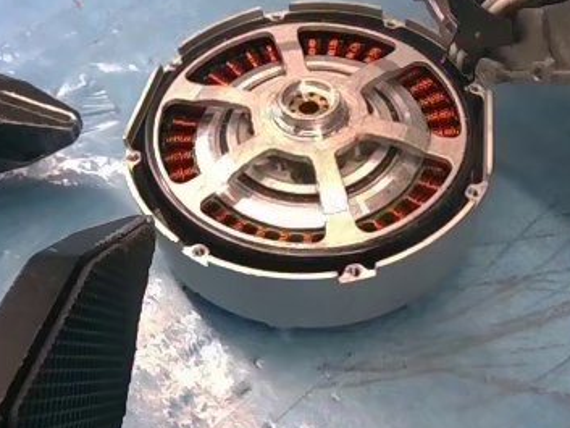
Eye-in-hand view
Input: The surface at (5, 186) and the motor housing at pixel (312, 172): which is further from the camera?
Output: the surface at (5, 186)
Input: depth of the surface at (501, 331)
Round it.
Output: approximately 16 cm
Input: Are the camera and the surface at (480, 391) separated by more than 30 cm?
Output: no
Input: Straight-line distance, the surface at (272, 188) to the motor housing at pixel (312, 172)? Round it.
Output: approximately 1 cm
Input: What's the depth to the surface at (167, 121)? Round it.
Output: approximately 17 cm
